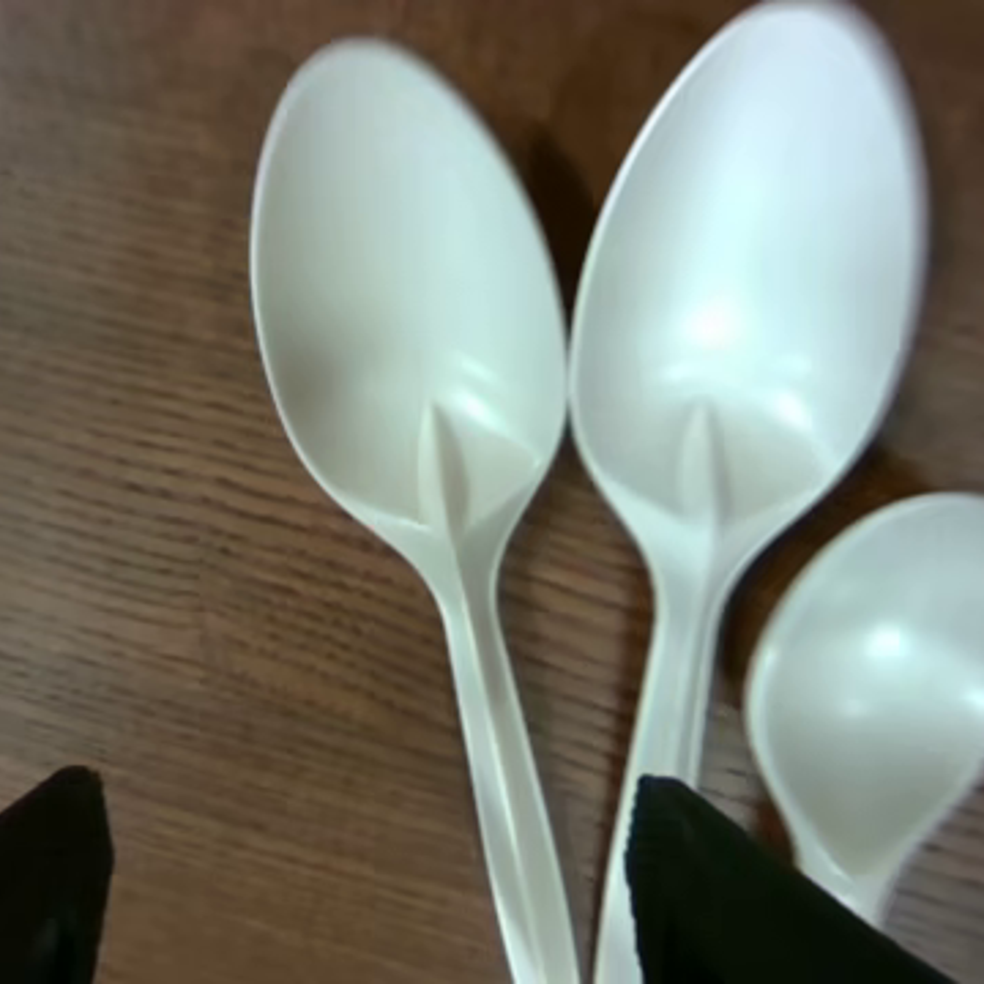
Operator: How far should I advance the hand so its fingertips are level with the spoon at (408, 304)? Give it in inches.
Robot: The spoon at (408, 304) is 1.6 inches ahead.
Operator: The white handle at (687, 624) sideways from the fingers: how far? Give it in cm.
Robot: Approximately 4.5 centimeters right.
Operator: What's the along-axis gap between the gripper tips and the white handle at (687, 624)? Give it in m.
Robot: Approximately 0.034 meters.
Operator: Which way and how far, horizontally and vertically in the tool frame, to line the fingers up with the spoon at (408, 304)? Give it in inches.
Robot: It's 0.2 inches right and 1.8 inches up in the gripper's frame.
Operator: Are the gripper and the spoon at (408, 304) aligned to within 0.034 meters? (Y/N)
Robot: N
